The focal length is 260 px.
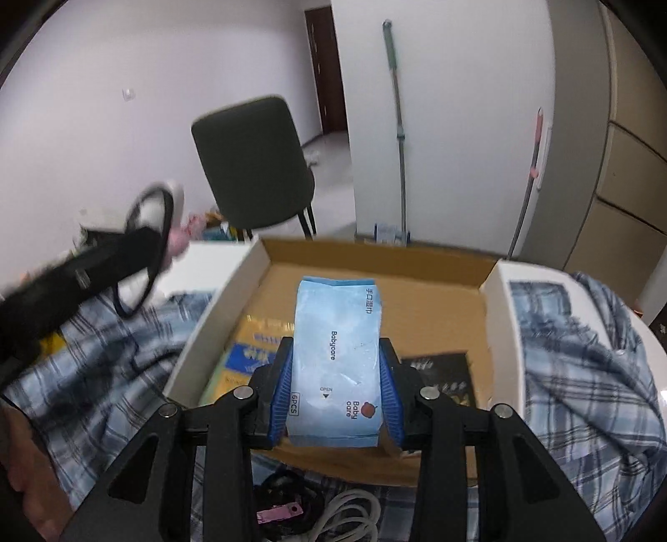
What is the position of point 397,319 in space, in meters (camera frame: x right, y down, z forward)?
(0.056, 0.035, 0.215)

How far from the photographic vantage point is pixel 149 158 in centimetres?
122.9

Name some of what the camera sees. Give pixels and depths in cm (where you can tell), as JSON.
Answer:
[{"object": "cardboard box", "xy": [375, 259], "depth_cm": 23.6}, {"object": "black ring", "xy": [168, 217]}]

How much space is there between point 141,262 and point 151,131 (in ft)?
6.041

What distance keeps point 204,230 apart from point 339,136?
2736mm

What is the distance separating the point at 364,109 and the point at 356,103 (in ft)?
0.152

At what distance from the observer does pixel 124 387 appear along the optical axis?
0.553ft

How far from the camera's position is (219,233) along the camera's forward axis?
5.122 feet

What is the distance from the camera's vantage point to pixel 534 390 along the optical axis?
14.7cm

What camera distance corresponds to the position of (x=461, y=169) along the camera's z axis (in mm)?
986

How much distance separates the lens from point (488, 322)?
7.69 inches

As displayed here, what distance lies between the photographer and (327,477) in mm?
135

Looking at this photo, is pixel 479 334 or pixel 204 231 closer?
pixel 479 334

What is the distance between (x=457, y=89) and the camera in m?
0.740

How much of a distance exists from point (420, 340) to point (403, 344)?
0.015 metres

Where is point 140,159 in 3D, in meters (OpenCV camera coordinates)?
(-1.232, -0.760, 1.168)

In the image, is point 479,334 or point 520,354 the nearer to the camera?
point 520,354
